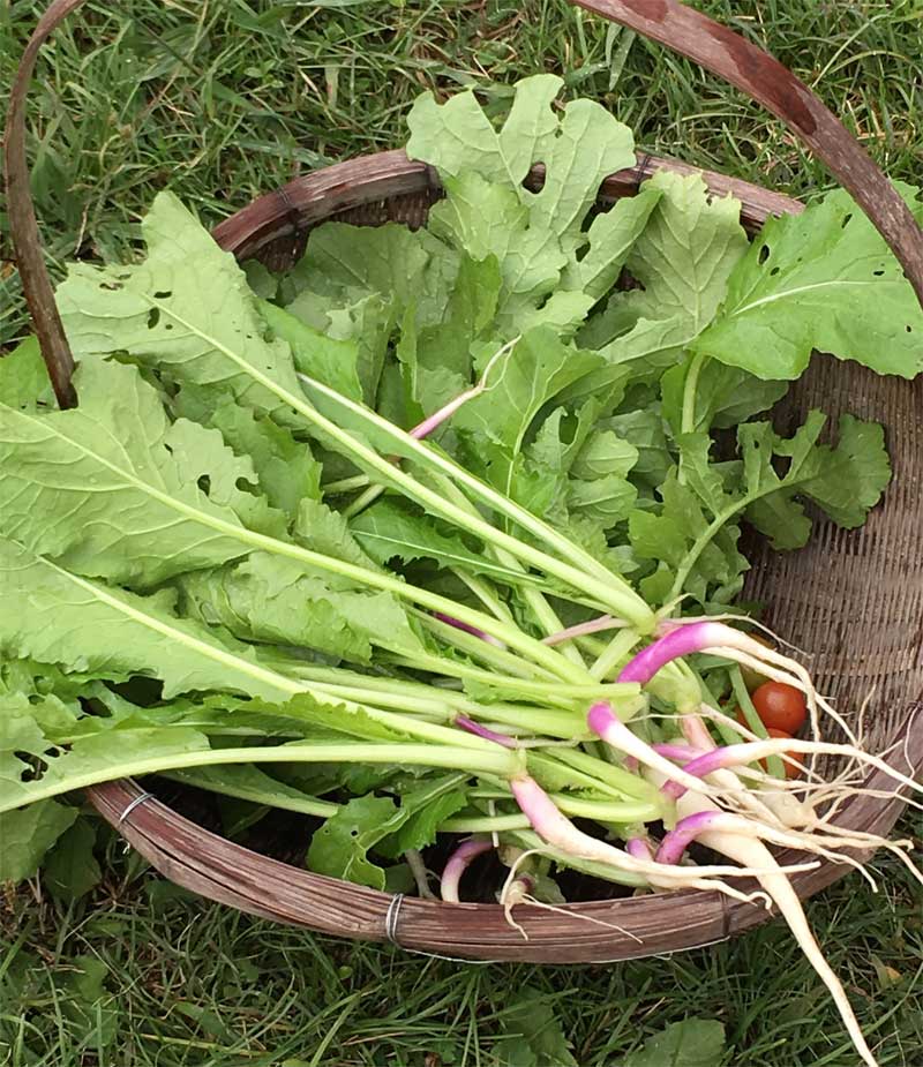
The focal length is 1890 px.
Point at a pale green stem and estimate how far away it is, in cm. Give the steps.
Location: (427, 495)
Endpoints: (143, 298), (655, 620)
Size in the image = √((655 − 143)² + (620 − 298)²) = 605 px
Real size ≈ 28.8 cm
Distance from the camera = focal length × real size ÷ size in the image = 1890 × 28.8 ÷ 605 = 90.0 cm
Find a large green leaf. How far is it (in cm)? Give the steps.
Location: (523, 211)
Endpoints: (470, 94), (592, 303)
Size in the image = √((592 − 470)² + (303 − 94)²) = 242 px
Real size ≈ 12.6 cm
Distance from the camera = focal length × real size ÷ size in the image = 1890 × 12.6 ÷ 242 = 98.4 cm
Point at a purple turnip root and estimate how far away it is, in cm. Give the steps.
Location: (460, 865)
Endpoints: (442, 898), (480, 838)
Size in the image = √((480 − 442)² + (898 − 838)²) = 71 px
Real size ≈ 3.4 cm
Distance from the camera = focal length × real size ÷ size in the image = 1890 × 3.4 ÷ 71 = 90.5 cm
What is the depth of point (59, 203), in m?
1.151
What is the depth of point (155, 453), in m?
0.879
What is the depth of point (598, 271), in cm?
97.7
